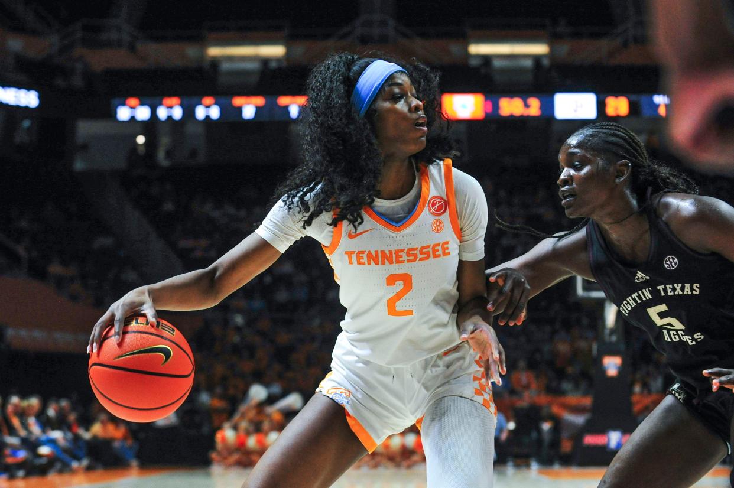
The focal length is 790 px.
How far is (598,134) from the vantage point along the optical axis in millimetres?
3301

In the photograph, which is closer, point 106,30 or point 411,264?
point 411,264

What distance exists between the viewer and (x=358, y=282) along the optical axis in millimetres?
3059

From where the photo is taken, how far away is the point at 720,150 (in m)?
0.79

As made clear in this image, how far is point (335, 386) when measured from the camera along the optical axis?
3.08 m

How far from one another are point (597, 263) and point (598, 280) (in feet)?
0.32

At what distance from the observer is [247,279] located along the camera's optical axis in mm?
3184

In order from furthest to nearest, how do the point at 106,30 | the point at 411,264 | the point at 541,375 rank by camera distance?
the point at 106,30
the point at 541,375
the point at 411,264

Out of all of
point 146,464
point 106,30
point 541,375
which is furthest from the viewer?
point 106,30

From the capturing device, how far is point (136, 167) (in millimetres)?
15414

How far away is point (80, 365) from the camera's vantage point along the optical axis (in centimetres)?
1492

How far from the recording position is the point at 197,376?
45.4 feet

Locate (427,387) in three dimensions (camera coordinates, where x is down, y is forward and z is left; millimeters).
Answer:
(551, 3041, -232)

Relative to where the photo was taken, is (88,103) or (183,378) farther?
(88,103)

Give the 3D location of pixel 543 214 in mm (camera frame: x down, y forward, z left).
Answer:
(-639, 16984, -3775)

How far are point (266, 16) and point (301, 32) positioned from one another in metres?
2.52

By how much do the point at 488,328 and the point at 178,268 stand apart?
14.9 m

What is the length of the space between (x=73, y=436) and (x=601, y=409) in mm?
7236

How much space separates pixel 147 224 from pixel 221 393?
626 cm

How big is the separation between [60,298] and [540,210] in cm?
998

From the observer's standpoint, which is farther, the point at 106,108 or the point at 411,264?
the point at 106,108

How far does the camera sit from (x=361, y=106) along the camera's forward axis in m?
3.08

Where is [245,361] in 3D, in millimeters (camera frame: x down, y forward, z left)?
(2151, 14477, 2215)
